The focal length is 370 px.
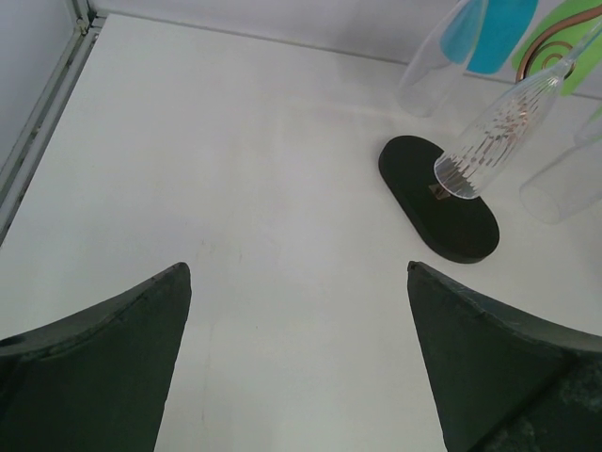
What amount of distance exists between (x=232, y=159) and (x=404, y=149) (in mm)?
257

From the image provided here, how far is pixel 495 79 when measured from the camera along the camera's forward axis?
752mm

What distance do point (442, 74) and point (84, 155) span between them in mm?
432

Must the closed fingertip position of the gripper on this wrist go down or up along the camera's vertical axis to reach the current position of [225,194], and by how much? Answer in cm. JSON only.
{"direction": "up", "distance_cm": 5.9}

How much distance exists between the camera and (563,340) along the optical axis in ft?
0.234

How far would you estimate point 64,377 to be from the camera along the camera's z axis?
0.230 feet

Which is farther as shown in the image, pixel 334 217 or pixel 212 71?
pixel 212 71

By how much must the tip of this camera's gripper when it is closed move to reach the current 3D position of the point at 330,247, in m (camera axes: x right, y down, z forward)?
(0.035, 0.007, 0.306)

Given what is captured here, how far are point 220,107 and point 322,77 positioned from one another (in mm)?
198

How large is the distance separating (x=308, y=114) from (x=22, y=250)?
0.414 metres

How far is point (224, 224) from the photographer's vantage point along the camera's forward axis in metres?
0.442

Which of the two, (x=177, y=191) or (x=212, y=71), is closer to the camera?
(x=177, y=191)

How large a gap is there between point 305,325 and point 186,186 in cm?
22.5

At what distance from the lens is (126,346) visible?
9.5 centimetres

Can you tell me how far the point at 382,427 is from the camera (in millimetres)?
359

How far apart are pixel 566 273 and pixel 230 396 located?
48.2cm

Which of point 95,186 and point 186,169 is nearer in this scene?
point 95,186

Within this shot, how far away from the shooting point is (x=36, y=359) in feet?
0.206

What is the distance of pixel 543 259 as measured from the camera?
517 millimetres

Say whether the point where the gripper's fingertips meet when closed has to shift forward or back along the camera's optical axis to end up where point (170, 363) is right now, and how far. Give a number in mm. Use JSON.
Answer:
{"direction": "back", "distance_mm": 23}

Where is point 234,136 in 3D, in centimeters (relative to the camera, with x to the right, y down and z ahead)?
(-9.8, -12.9, 52.0)

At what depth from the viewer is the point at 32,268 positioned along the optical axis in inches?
14.59

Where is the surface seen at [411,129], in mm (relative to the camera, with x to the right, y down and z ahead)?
(180, -162, 609)

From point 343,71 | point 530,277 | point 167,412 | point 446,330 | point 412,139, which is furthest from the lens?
point 343,71

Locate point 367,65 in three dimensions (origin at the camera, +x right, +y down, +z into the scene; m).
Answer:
(0.119, -0.302, 0.683)

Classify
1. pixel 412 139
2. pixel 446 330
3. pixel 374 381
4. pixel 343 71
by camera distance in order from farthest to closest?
pixel 343 71, pixel 412 139, pixel 374 381, pixel 446 330

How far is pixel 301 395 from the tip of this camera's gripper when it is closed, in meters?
0.256
